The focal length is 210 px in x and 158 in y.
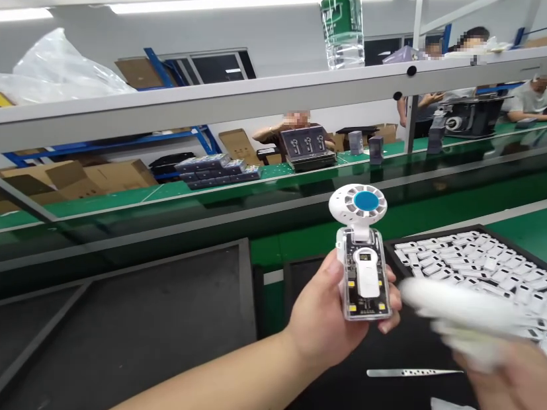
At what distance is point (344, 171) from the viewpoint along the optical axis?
1353mm

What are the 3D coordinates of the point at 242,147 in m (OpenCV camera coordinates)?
(-0.412, -1.099, 3.130)

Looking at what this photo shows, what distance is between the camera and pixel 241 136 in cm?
312.4

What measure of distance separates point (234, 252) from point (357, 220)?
0.306 metres

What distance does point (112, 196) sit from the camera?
5.498ft

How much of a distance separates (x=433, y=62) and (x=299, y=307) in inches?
18.93

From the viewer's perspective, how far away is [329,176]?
1.378 metres

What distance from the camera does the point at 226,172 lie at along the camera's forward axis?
126.6cm

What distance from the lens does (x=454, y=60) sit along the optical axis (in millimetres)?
266

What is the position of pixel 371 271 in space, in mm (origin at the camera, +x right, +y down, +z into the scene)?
(92, 83, 180)

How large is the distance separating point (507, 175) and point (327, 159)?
1.424 m

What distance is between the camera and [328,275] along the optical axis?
6.59 inches

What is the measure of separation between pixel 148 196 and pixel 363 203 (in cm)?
150.4

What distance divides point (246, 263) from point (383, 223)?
0.498 meters

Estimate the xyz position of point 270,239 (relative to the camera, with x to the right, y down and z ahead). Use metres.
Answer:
(-0.006, 0.146, 0.680)

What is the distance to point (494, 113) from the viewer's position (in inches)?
41.80

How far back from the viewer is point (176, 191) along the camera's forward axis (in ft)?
4.581
